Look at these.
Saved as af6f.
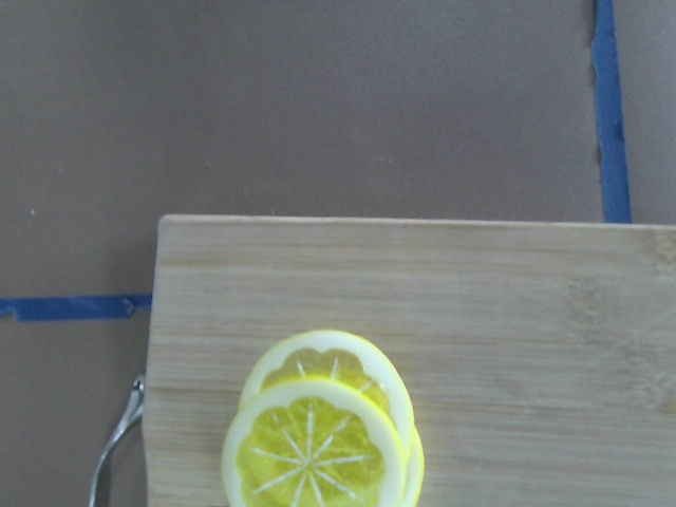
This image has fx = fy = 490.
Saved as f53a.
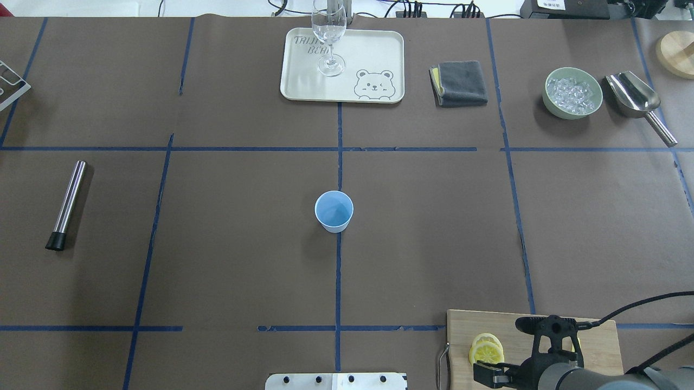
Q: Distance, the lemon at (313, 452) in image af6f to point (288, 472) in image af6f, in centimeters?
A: 0.9
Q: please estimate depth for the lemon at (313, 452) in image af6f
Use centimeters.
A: 13.8
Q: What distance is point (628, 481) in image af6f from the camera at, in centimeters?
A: 15.3
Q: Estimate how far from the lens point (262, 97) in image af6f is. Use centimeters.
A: 20.7
